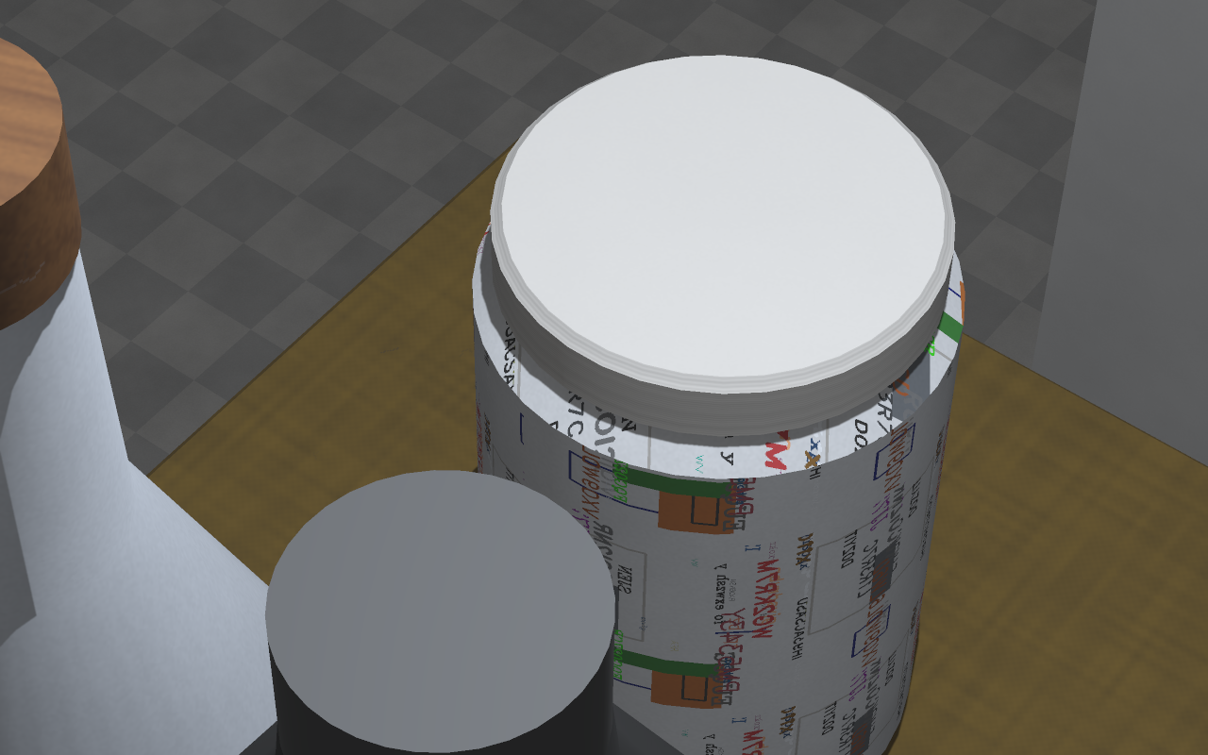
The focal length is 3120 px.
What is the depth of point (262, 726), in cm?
38.7
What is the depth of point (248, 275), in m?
1.660
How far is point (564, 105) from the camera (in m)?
0.553
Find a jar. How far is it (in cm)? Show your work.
Position in the image: (730, 387)
Edges: (475, 369), (946, 440)
Span in the image = √((946 − 475)² + (440 − 369)²) = 476 px
True span ≈ 8.5 cm
Depth = focal length × true span ÷ span in the image = 3120 × 8.5 ÷ 476 = 55.7 cm
